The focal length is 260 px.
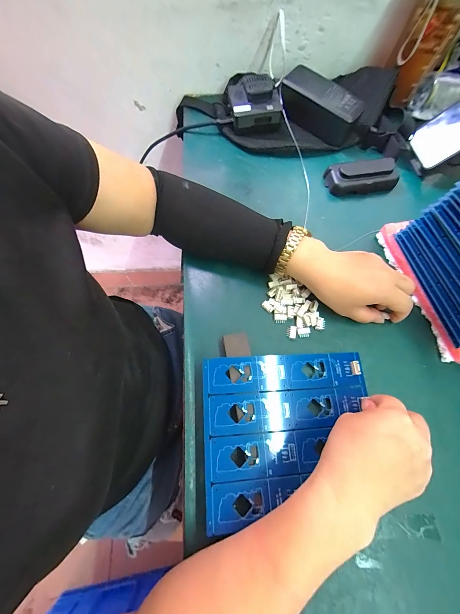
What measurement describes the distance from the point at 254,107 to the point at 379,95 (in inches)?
7.81

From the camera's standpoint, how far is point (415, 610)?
24.3cm

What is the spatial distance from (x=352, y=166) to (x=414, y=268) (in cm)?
17.5

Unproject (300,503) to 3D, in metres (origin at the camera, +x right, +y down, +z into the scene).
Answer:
(0.056, 0.155, 0.205)

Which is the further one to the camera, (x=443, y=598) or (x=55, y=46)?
(x=55, y=46)

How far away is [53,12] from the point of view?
1.209 ft

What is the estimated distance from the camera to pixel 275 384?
29.1 cm

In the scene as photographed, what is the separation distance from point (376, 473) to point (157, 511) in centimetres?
33.1

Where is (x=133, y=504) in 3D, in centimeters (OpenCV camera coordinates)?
(-13.8, 28.0, 36.8)

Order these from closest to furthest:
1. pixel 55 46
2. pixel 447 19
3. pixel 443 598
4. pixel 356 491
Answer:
1. pixel 356 491
2. pixel 443 598
3. pixel 447 19
4. pixel 55 46

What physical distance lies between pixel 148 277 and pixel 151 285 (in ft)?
0.16

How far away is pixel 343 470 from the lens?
0.678 feet

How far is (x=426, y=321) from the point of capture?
0.34 m

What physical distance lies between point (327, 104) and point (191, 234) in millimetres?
293

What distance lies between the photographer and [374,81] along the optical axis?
15.86 inches

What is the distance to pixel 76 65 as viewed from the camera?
0.43 meters

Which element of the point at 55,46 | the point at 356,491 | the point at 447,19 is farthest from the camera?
the point at 55,46

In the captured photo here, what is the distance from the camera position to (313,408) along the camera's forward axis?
0.29m

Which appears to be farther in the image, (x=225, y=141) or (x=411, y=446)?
(x=225, y=141)

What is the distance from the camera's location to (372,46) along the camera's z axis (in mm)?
409

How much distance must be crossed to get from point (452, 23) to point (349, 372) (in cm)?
47.4

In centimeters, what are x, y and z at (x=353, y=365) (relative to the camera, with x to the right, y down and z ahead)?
(14.7, 6.9, 30.7)

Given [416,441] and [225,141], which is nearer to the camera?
[416,441]
